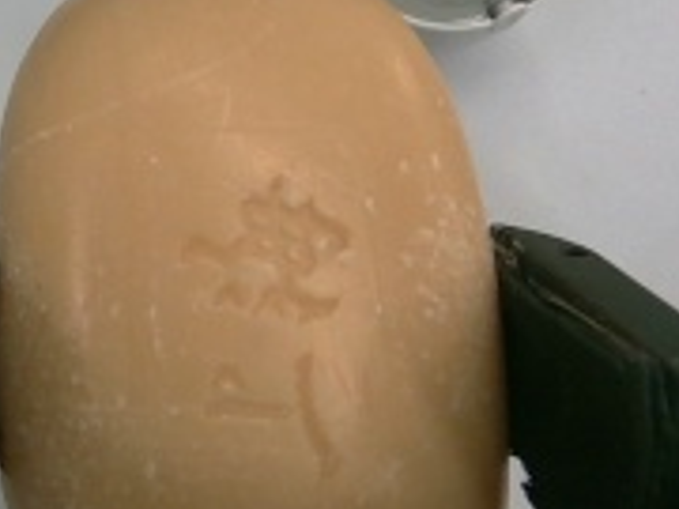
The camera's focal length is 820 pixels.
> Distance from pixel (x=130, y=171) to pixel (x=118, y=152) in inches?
0.1 inches
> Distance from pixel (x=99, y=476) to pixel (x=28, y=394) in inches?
0.4 inches
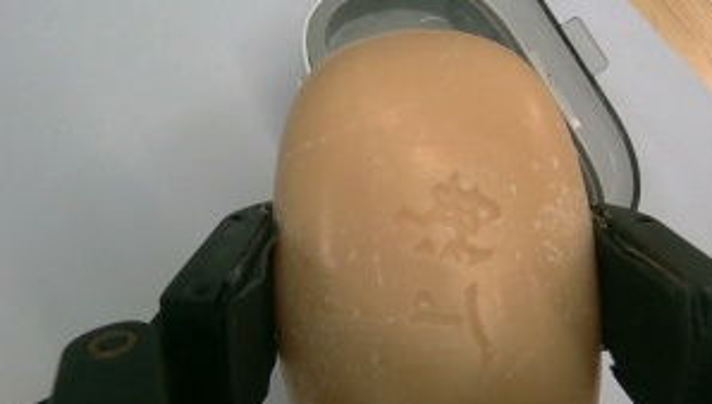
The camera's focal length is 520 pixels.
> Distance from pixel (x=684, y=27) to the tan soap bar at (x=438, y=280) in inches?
10.7 inches
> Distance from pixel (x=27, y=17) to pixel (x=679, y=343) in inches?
10.2 inches
